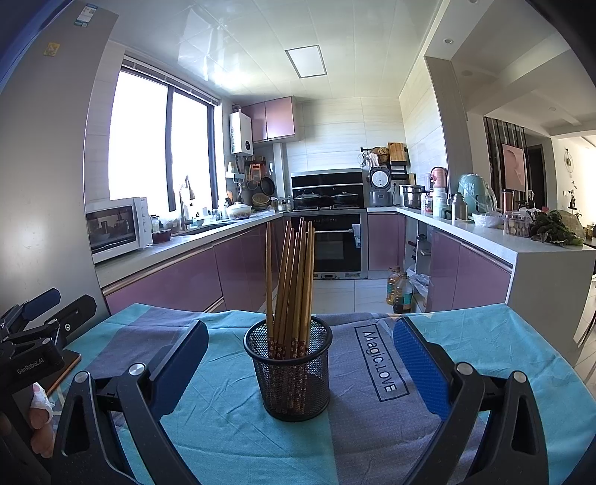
The surface at (365,356) and the surface at (297,430) are 15.2 cm apart.
By my estimate, the surface at (199,422) is 19.5 cm from the camera.
Of the surface at (365,356) and the surface at (385,395), the camera is farther from the surface at (365,356).
The depth of the surface at (152,110) is 127.8 cm.
The surface at (297,430) has a depth from the camera of 19.1 cm.
